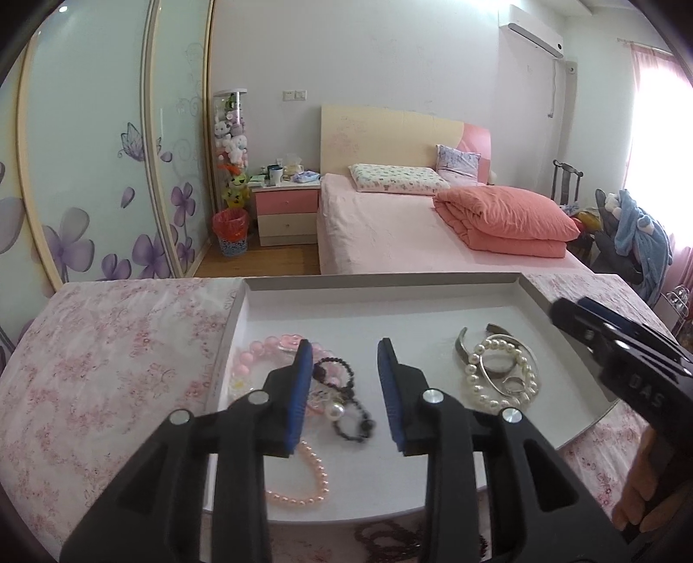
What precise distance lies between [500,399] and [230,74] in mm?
2284

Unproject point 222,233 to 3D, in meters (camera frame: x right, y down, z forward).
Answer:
(-0.837, -0.336, 1.654)

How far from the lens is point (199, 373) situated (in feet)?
0.62

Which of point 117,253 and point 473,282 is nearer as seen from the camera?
point 473,282

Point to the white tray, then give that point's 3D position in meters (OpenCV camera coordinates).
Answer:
[533, 294], at (0.225, 0.014, 0.260)

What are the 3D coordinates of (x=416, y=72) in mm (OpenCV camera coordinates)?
(565, -1660, 1566)

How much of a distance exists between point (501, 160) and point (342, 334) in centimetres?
266.3

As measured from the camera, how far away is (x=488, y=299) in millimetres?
282

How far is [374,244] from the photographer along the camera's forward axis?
105.3cm

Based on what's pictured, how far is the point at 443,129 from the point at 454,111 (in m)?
0.24

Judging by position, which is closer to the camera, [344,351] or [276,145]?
[344,351]

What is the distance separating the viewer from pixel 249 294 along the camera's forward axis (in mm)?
247

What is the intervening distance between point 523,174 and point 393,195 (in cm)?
176.6

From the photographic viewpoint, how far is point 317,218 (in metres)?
1.80

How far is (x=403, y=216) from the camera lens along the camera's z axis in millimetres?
1322

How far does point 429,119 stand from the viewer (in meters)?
1.75

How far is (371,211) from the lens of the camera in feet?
4.43

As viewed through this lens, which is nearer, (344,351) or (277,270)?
(344,351)
